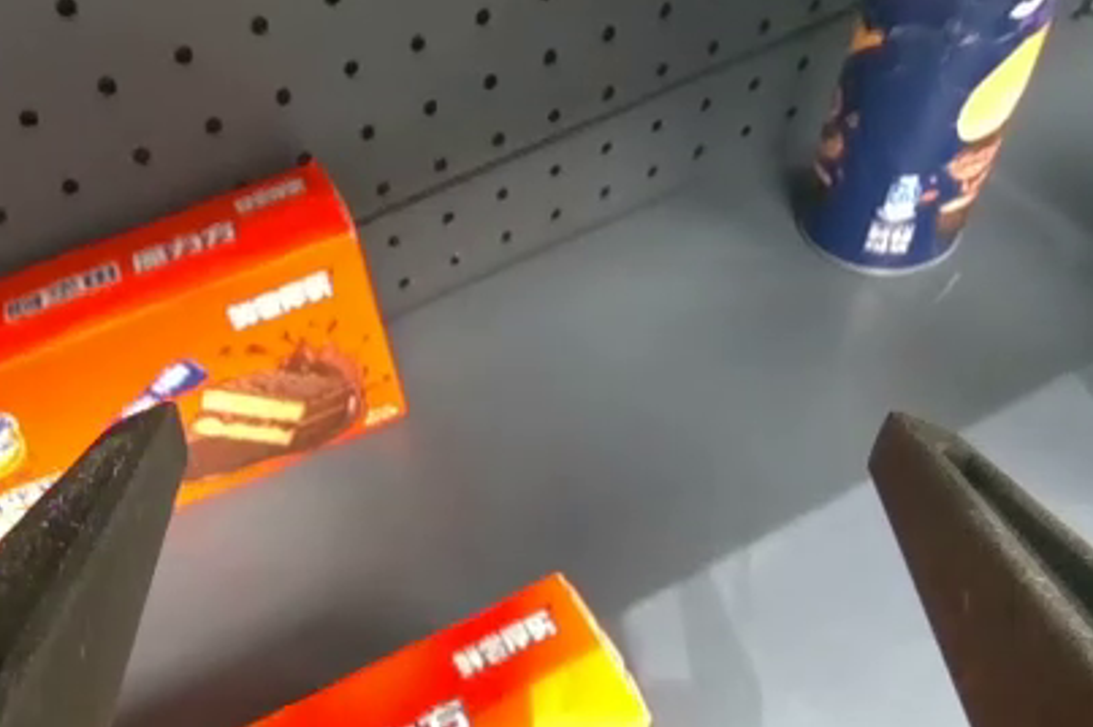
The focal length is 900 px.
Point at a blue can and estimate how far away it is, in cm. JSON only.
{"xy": [950, 42], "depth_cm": 28.2}
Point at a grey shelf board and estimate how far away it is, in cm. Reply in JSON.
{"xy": [654, 381], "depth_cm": 35.6}
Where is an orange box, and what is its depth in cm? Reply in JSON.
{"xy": [207, 313], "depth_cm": 27.8}
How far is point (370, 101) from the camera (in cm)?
30.6
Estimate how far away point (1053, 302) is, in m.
0.366
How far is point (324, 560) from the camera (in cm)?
32.8
